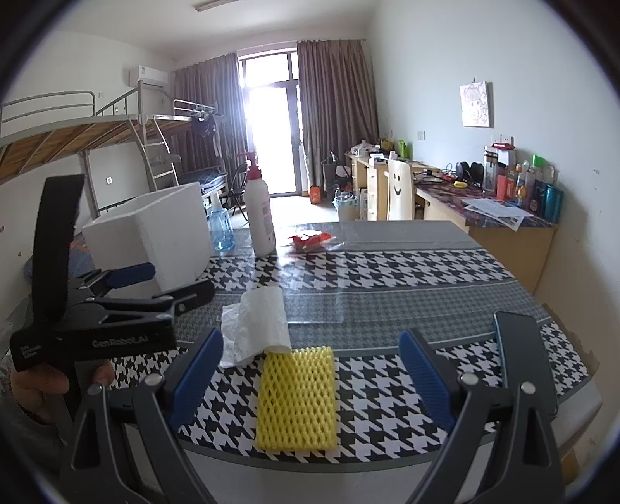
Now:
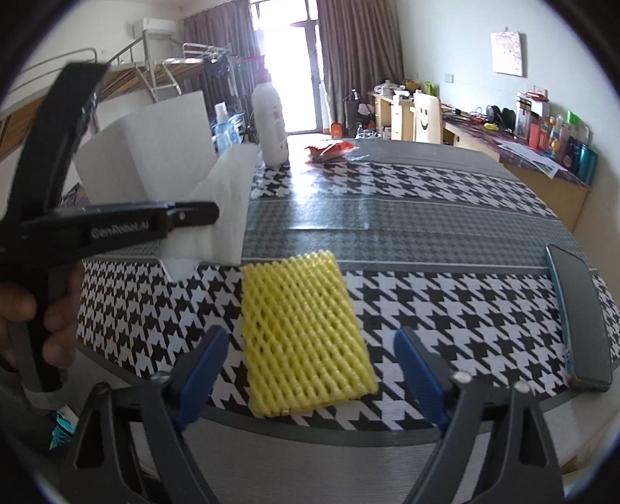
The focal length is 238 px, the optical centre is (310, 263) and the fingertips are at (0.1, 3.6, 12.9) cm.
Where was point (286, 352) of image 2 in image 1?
[284, 414]
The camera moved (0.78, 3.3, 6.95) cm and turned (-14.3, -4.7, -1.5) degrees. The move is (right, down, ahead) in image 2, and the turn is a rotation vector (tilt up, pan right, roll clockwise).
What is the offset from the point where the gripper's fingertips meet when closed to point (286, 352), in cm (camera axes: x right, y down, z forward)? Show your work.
In image 1: (284, 414)
Lens distortion: too large to triangulate
Depth by eye ≈ 12.6 cm
Right of the camera ≈ -1.4 cm
Down from the camera ≈ 4.9 cm
From the fingertips = (right, down, depth) - fingertips = (-1.4, 4.9, 12.6) - (0.1, 3.6, 12.9) = (-1.5, 1.3, -0.3) cm
Would closing now pinch that exact spot? maybe
